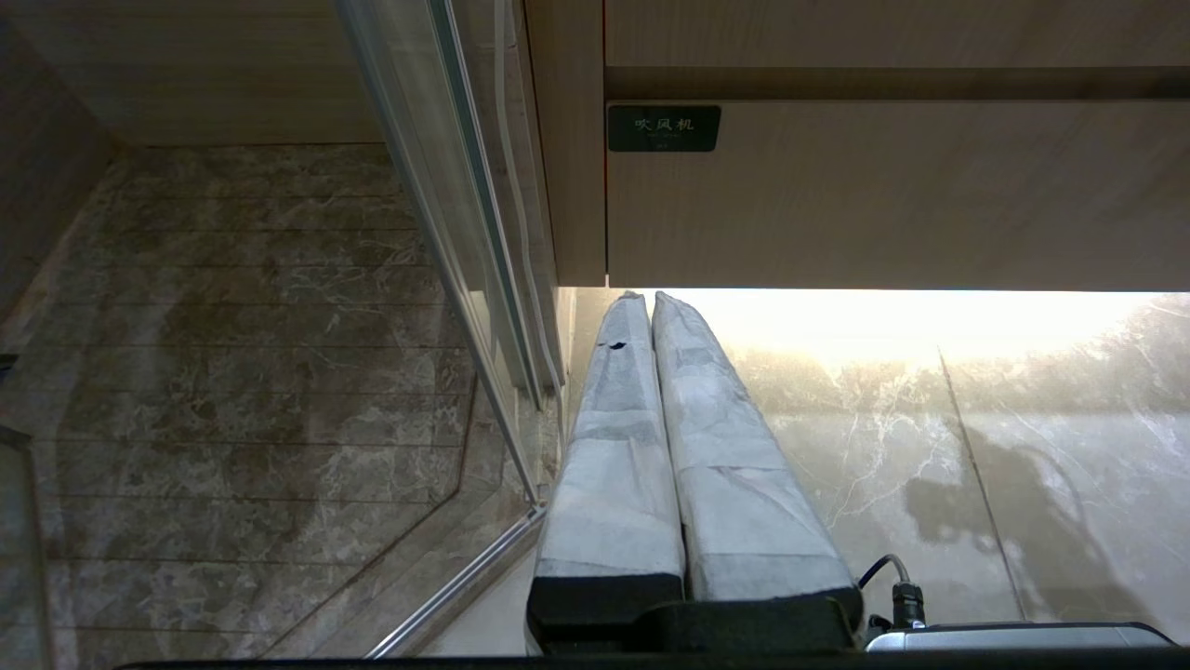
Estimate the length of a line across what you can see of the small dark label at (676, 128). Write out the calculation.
Physical size: about 9.3 cm
Opposite edges: (607, 128), (718, 128)
Size in the image = 718 - 607 = 111 px
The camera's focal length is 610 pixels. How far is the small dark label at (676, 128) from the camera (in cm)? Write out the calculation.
Depth = focal length * physical size / size in the image = 610 * 9.3 / 111 = 51.1 cm
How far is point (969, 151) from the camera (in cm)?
53.2
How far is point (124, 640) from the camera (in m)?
0.653
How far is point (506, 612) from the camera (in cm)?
69.3
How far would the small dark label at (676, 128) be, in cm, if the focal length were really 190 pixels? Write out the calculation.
Depth = focal length * physical size / size in the image = 190 * 9.3 / 111 = 15.9 cm
